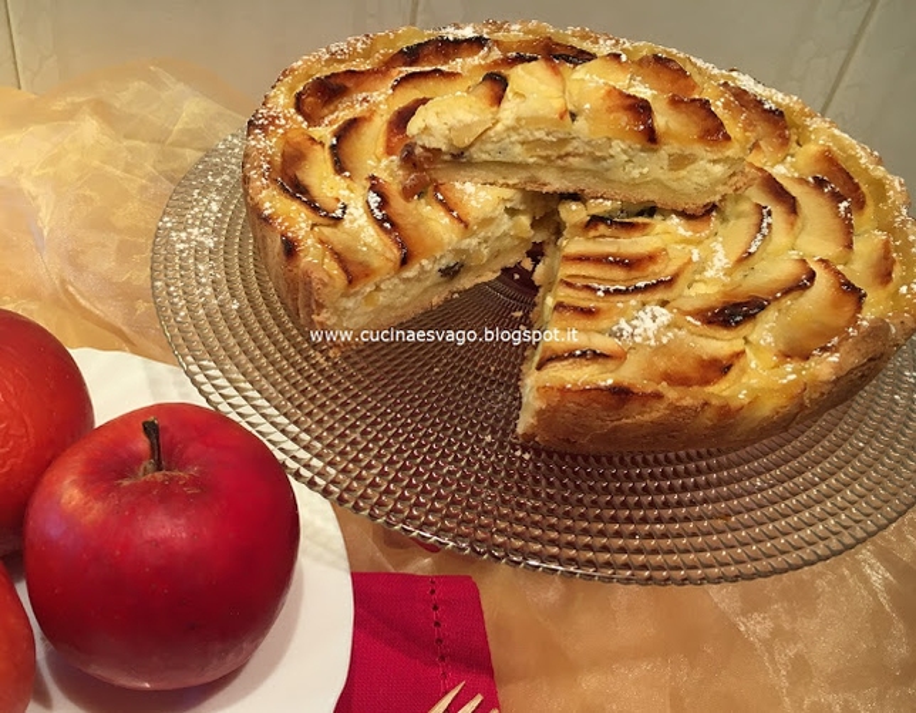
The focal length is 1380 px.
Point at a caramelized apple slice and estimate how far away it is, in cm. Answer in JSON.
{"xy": [747, 293], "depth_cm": 50.9}
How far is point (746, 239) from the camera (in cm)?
52.8
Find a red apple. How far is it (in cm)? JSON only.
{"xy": [160, 548], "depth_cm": 37.5}
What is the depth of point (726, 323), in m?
0.494
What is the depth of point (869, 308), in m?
0.516
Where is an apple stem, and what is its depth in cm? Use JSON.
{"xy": [152, 446], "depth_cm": 38.3}
